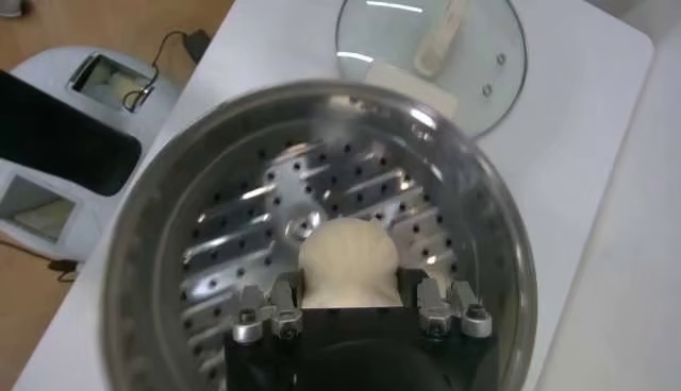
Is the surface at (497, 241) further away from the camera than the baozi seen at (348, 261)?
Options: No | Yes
Yes

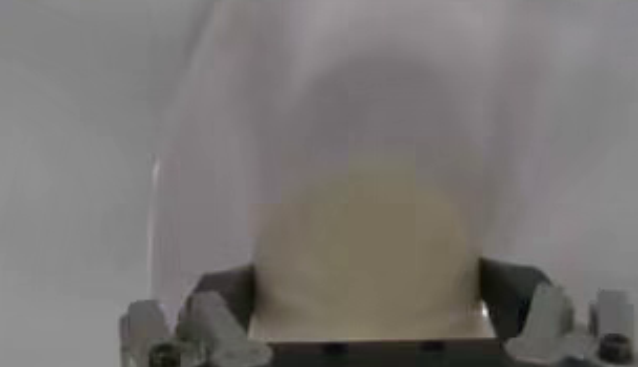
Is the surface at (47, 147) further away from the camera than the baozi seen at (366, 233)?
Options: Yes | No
Yes

